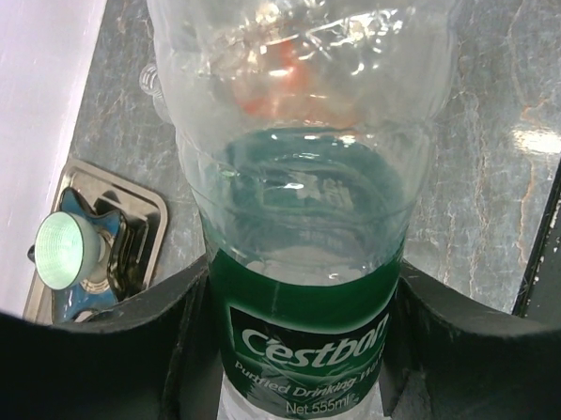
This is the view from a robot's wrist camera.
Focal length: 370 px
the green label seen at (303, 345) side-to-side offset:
1 millimetre to the right
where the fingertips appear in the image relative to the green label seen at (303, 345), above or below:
above
